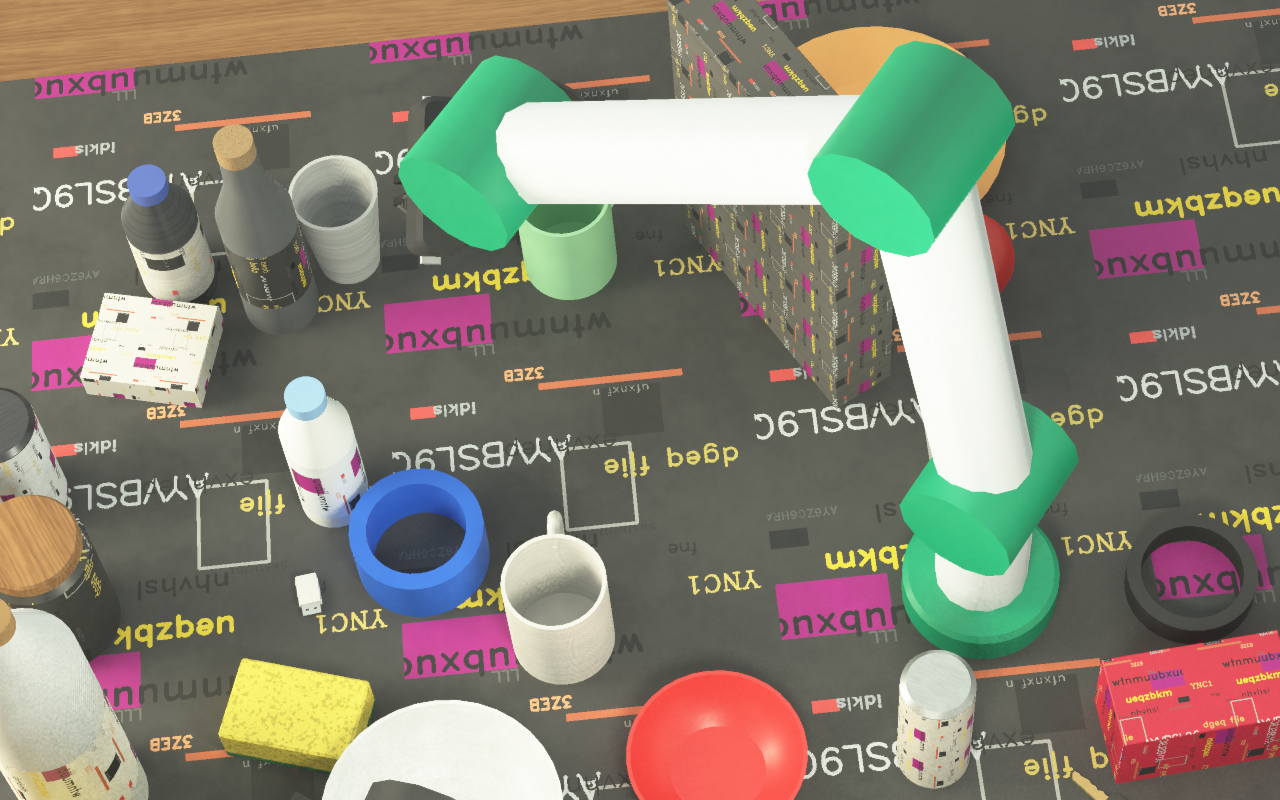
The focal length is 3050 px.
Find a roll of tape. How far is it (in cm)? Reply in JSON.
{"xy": [1202, 534], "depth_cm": 229.3}
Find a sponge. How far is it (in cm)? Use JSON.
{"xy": [294, 715], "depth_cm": 223.5}
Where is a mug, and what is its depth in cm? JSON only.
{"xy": [558, 606], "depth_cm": 230.4}
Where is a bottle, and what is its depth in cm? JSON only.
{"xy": [262, 238], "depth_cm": 231.8}
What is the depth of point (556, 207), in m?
2.450
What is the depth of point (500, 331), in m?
2.430
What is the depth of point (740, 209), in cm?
231.9
